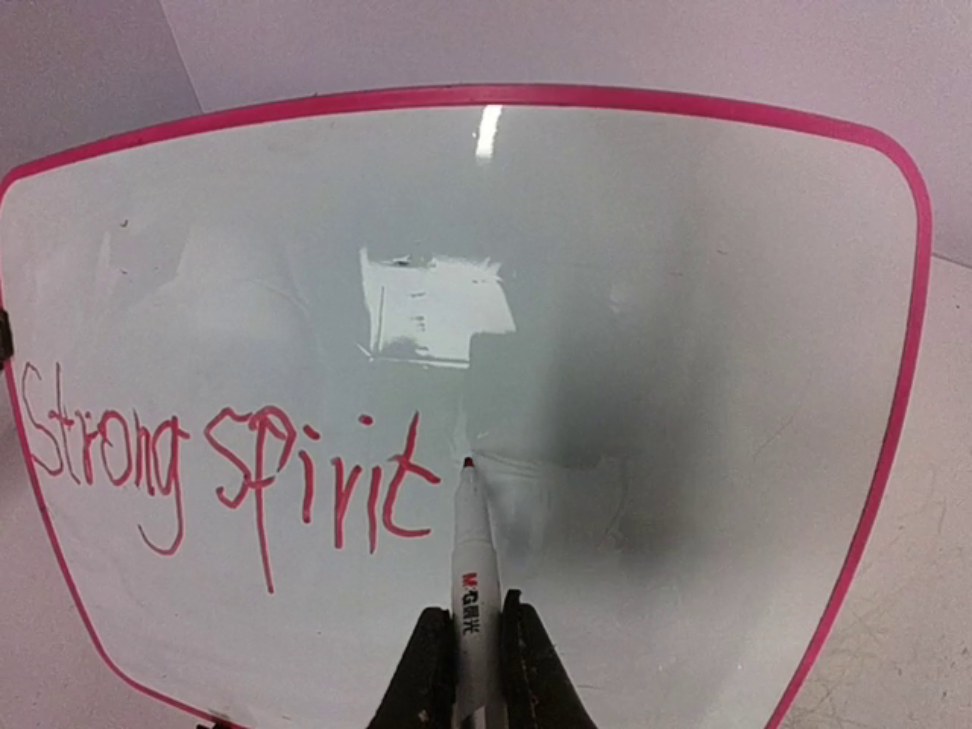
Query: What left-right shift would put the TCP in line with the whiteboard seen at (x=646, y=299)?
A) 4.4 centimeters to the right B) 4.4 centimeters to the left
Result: A) 4.4 centimeters to the right
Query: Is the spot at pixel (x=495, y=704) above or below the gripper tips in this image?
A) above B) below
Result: B) below
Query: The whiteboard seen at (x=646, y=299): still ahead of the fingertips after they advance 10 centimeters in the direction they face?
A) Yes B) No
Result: B) No
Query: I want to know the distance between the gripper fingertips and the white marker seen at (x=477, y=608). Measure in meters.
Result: 0.009 meters
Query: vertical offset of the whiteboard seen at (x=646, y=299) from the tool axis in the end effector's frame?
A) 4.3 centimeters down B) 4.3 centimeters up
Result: B) 4.3 centimeters up
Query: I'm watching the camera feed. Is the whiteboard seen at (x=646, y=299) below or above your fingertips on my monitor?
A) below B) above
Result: B) above
